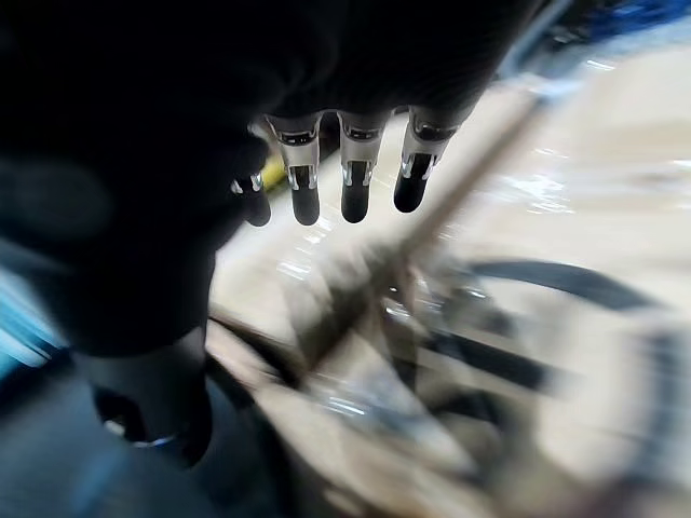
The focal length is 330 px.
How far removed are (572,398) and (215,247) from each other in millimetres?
177

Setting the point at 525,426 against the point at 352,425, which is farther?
the point at 525,426

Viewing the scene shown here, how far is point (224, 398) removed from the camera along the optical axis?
12.7cm

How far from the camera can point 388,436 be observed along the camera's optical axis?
11.5 cm

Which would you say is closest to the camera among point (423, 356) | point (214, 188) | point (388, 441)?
point (214, 188)

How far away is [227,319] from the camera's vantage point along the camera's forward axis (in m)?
0.164

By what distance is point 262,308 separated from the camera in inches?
6.49

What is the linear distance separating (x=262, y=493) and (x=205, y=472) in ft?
0.073

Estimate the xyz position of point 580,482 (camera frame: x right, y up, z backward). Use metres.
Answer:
(0.103, -0.091, -0.137)

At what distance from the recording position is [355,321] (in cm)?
15.2

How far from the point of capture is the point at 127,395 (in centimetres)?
7.6

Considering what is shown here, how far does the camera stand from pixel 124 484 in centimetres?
11.5

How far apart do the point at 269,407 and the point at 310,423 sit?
0.018m

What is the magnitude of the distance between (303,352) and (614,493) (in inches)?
5.49

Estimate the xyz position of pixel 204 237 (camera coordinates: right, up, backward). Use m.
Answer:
(-0.037, 0.008, -0.090)

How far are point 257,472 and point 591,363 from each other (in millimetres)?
168

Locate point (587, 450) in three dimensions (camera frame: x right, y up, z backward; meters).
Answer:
(0.111, -0.081, -0.143)

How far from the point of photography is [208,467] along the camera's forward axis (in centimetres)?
11.5

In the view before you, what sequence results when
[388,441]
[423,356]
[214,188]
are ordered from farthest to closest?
[423,356] > [388,441] > [214,188]

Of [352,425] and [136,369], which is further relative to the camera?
[352,425]

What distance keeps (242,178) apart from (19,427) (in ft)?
0.470

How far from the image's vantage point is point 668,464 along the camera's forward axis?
5.09 inches

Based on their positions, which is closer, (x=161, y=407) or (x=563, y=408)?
(x=161, y=407)
